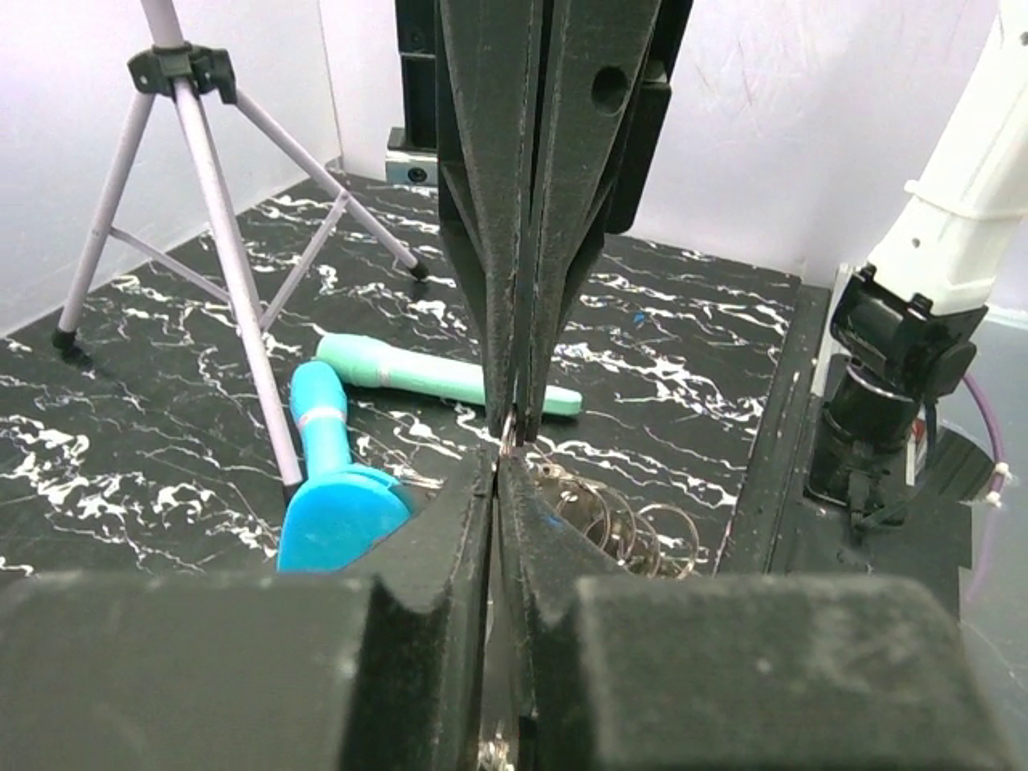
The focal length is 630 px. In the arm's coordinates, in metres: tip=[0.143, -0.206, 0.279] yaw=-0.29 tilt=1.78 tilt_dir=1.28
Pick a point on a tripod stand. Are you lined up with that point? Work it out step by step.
Tripod stand: at (180, 71)
Where the gripper would land if lowered straight down: below the image
Offset right in the image ≈ -0.214 m
Offset up in the image ≈ 0.353 m
Image right, in the arm's axes = (cos(yaw), sin(yaw)) = (cos(-0.29), sin(-0.29)) = (0.958, -0.286)
Image up, in the arm's axes = (-sin(yaw), cos(yaw)) = (0.286, 0.958)
Move = offset right · image right + offset up · image up = -0.214 · (0.958, -0.286) + 0.353 · (0.286, 0.958) = (-0.104, 0.399) m
New position = tip + move = (0.143, -0.206) + (-0.104, 0.399) = (0.039, 0.193) m
Distance to move = √((-0.104)² + 0.399²) = 0.412 m
Lined up (within 0.02 m)? 0.412 ≥ 0.02, so no
